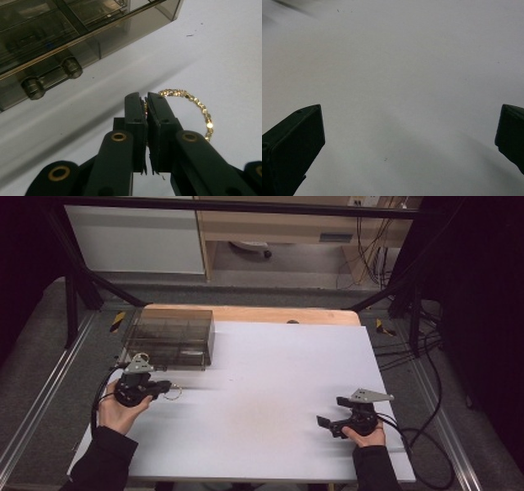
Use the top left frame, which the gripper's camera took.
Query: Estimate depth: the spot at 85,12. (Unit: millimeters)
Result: 177
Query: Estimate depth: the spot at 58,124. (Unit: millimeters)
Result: 177
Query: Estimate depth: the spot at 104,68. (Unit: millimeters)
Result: 211
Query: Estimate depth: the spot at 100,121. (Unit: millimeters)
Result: 181
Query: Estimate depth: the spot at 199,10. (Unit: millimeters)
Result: 271
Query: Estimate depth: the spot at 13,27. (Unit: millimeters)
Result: 147
